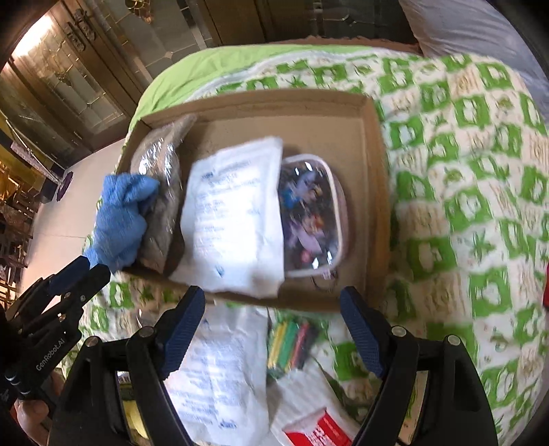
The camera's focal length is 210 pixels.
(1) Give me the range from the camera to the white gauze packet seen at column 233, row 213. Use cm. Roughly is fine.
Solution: 18 cm or so.
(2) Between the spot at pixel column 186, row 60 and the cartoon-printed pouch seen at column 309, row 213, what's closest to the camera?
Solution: Looks like the cartoon-printed pouch seen at column 309, row 213.
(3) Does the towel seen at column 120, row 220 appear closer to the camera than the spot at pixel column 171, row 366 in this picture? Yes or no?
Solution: no
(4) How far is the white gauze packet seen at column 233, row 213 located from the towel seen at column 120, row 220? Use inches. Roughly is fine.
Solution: Somewhere around 5 in.
